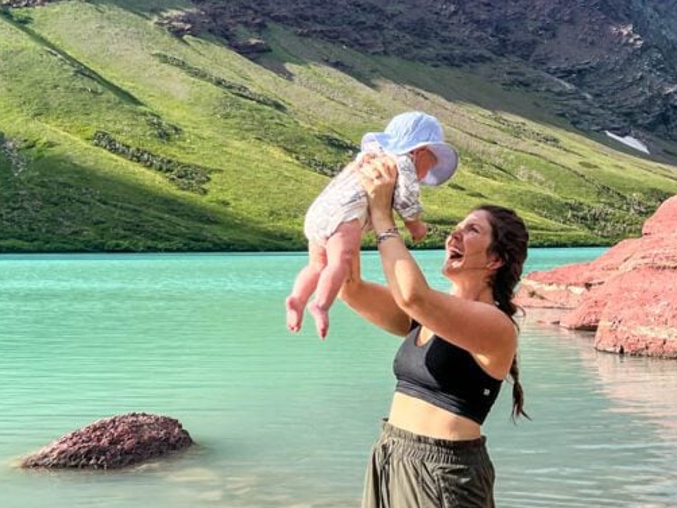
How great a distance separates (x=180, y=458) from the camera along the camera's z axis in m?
14.9

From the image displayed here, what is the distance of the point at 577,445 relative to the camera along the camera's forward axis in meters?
16.4

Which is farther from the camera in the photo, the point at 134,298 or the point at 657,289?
the point at 134,298

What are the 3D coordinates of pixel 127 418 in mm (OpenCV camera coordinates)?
(-3204, 2495, 15060)

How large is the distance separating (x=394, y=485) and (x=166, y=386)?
18682 millimetres

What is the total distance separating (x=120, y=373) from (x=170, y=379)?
1.65m

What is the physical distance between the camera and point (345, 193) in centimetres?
475

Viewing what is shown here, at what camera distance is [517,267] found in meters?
5.49

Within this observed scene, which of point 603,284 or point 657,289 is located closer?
point 657,289

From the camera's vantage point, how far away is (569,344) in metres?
33.8

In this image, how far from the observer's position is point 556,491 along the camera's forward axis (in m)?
13.1

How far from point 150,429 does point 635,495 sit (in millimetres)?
7015

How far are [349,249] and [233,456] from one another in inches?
442

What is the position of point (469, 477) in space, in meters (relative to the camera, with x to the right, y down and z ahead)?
(0.67, 1.14, 5.12)

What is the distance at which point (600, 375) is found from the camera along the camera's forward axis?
25746 millimetres

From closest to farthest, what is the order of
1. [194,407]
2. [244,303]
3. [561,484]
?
[561,484] → [194,407] → [244,303]

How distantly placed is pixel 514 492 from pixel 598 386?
11385 mm

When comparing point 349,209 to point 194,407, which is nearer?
point 349,209

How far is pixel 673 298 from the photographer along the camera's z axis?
31.4m

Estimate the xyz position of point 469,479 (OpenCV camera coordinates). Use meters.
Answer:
(0.67, 1.15, 5.12)

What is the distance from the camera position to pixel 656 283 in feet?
109

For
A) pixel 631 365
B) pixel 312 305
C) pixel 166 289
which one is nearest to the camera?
pixel 312 305

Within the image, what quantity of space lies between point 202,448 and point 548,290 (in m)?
34.9
